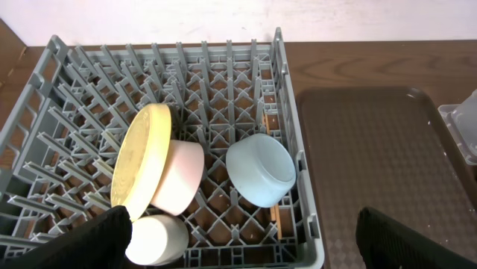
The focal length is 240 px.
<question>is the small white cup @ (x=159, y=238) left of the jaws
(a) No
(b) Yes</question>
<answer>(b) Yes</answer>
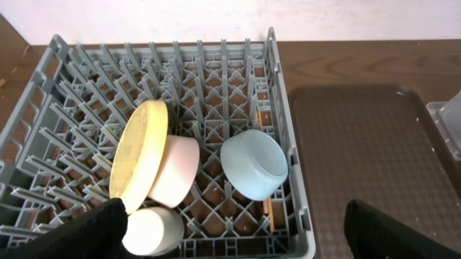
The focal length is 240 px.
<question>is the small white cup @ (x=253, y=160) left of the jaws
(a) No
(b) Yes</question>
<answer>(a) No</answer>
